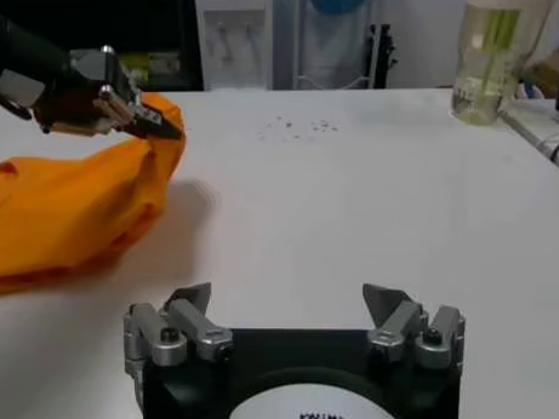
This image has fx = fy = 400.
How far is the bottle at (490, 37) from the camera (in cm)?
54.6
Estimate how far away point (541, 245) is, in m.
0.38
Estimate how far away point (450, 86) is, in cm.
200.2
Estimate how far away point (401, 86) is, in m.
2.03
